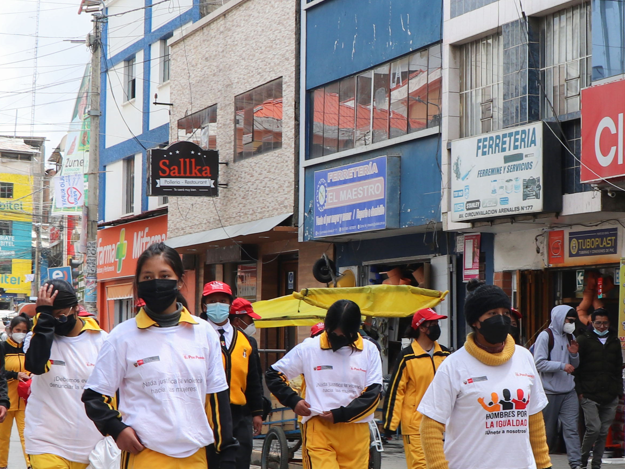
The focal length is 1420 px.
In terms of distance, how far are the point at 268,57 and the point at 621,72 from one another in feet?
47.7

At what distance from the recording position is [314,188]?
28.8 m

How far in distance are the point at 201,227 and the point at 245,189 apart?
2.88 m

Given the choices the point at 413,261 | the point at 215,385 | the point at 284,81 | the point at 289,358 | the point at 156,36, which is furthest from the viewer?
the point at 156,36

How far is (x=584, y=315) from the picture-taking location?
57.5 ft

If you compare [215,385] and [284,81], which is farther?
[284,81]

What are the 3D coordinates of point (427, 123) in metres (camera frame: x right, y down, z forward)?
(1.99, -1.91, 24.51)

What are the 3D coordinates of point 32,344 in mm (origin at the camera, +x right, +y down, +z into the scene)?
(-1602, 631, 8289)

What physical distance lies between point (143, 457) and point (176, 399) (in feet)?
1.00

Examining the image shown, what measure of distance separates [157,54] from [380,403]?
26.4 m

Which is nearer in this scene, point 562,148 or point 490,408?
point 490,408

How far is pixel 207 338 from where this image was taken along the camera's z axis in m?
6.87

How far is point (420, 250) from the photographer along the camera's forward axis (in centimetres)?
2544

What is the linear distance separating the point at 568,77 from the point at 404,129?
17.2 feet

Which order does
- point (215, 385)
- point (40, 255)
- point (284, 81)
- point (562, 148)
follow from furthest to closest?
point (40, 255)
point (284, 81)
point (562, 148)
point (215, 385)

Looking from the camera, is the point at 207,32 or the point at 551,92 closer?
the point at 551,92

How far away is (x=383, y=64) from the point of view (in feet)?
86.8

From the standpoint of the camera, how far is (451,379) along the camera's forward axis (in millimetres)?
7106

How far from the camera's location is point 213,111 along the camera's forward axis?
35.4 metres

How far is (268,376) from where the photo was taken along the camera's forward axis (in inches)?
416

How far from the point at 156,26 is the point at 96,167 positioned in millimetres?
9106

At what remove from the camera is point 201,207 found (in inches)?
1391

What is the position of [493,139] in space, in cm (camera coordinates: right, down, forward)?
(277, -145, 2165)
